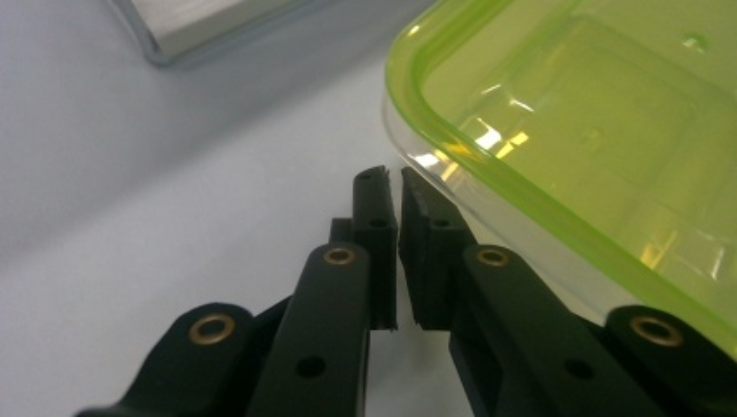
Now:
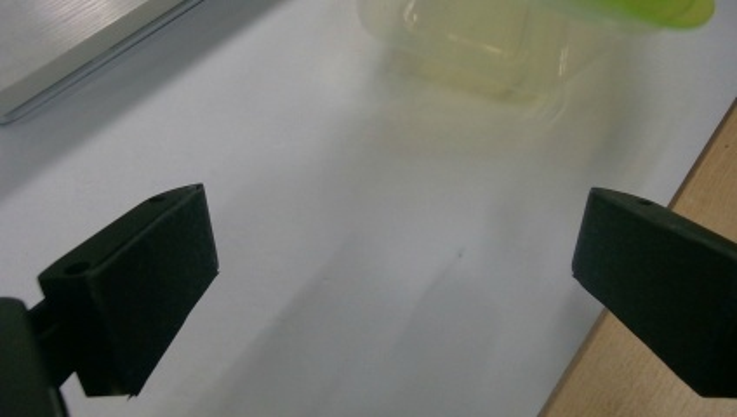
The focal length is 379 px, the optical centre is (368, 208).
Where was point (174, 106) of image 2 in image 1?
[383, 94]
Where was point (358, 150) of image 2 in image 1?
[616, 214]
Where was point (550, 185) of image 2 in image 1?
out of view
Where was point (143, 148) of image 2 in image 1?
[348, 141]
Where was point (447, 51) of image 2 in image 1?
[707, 110]
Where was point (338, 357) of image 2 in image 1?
out of view
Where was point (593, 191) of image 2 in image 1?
on the gripper
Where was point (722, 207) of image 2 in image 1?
out of view
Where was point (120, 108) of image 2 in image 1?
[312, 77]
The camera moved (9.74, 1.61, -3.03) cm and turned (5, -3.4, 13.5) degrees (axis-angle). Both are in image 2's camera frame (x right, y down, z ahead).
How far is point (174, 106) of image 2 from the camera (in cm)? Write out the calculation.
In image 1: (383, 94)
Lens distortion: small
Without the rotation = (383, 94) rotated by (-5, 3.4, -13.5) degrees = (382, 126)
Shift in x = 382 − 174 = 208 px
Pixels from centre = 382 − 368 = 14 px
Depth = (focal length × move right − pixels from centre × move ahead) / shift = (379 × 9.74 − 14 × (-3.03)) / 208 = (3691.46 − (-42.42)) / 208 = 3733.88 / 208 = 18.0 cm
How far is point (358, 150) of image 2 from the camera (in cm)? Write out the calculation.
In image 1: (616, 214)
Lens distortion: small
Without the rotation = (616, 214) rotated by (-5, 3.4, -13.5) degrees = (647, 185)
Shift in x = 647 − 358 = 289 px
Pixels from centre = 647 − 368 = 279 px
Depth = (focal length × move right − pixels from centre × move ahead) / shift = (379 × 9.74 − 279 × (-3.03)) / 289 = (3691.46 − (-845.37)) / 289 = 4536.83 / 289 = 15.7 cm
